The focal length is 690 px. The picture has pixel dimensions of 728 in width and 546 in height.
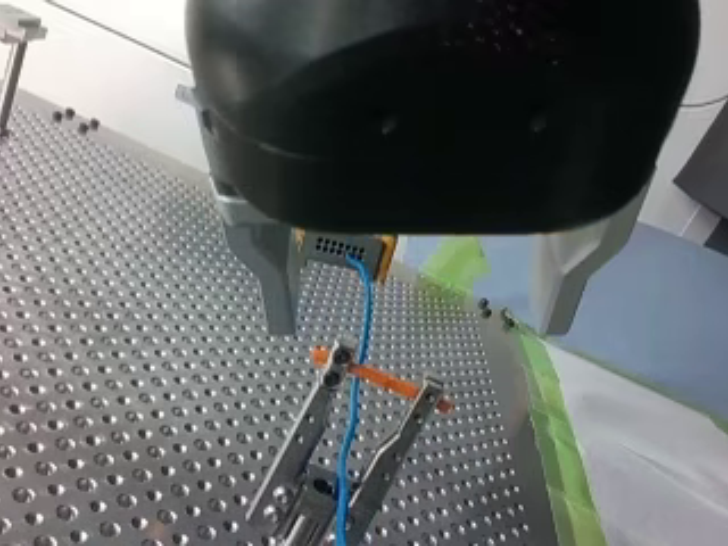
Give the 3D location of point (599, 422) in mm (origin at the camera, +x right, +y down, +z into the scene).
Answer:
(229, 145, 671)

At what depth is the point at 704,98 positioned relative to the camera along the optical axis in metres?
1.36

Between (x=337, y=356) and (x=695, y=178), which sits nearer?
(x=337, y=356)

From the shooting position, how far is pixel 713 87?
134.6cm

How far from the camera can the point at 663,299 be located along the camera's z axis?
108.3 cm

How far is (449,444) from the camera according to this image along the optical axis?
1.632ft

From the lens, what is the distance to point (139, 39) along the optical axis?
122.3cm

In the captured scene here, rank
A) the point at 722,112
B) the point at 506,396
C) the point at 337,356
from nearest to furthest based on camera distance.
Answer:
the point at 337,356, the point at 506,396, the point at 722,112

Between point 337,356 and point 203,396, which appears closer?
point 337,356

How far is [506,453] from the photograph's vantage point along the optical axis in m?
0.53

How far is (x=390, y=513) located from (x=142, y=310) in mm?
219

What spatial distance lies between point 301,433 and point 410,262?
2.248 feet

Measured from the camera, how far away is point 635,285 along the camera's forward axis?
109.2 cm

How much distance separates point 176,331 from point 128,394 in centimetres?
9.4

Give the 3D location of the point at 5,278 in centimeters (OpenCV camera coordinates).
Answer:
(-23.1, 0.4, 44.7)

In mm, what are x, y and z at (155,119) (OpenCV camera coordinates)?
(-373, -275, 1251)

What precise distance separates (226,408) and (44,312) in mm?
128

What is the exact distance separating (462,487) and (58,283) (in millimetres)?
303

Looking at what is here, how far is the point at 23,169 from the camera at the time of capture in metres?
0.61

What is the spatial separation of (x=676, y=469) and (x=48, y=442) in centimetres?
58.1

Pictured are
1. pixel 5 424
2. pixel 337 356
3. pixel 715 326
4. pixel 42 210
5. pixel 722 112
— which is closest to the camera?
pixel 337 356

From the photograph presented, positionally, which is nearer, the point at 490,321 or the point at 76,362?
the point at 76,362

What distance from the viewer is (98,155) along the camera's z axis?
2.354 ft
